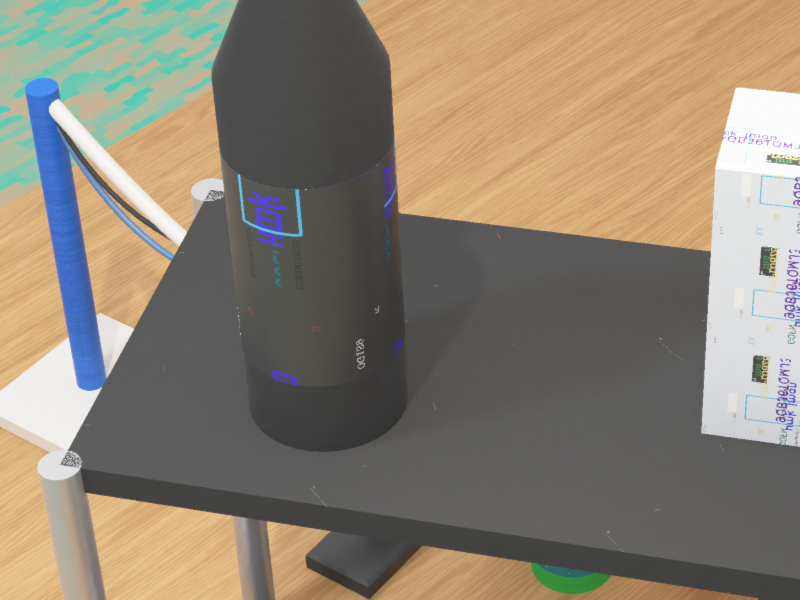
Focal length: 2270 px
1. Need depth of the point at (213, 544) from the camera. I need it in centimetres. No need to be exact. Say it as you would aloud.
One hundred forty-eight centimetres.
2. Give me the range from the camera to the point at (387, 471). I need it in centimetres. No need to be exact. Say it as you would aloud.
One hundred four centimetres.
3. Compute the depth of the point at (602, 402) in camera coordinates. I need it in centimetres. No need to be exact. Say it as you would aloud.
One hundred seven centimetres.
4. Please compute the straight-line distance between the point at (303, 298) and the point at (602, 402). I need it in centimetres. No need to be exact. Say it as you would aloud.
Sixteen centimetres.
5. How far is the point at (36, 438) from me, looking through this camera? I need it in centimetres. No need to be exact. Say it as you would aloud.
One hundred fifty-five centimetres.
6. i need the depth for the point at (303, 298)
I need it in centimetres. No need to be exact. Say it as you would aloud.
Ninety-nine centimetres.
